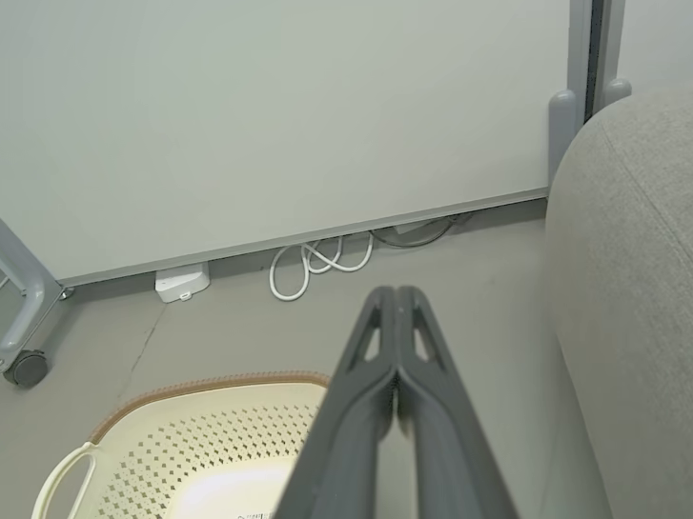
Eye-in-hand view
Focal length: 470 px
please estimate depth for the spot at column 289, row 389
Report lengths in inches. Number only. 19.7
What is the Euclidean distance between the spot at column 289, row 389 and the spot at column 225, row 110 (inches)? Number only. 16.4
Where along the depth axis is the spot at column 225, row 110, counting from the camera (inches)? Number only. 27.3
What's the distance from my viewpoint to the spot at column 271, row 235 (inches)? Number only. 32.9
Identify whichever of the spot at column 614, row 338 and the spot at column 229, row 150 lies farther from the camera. spot at column 229, row 150
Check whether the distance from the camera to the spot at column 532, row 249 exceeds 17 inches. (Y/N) Y.
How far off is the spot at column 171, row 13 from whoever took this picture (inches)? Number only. 24.2
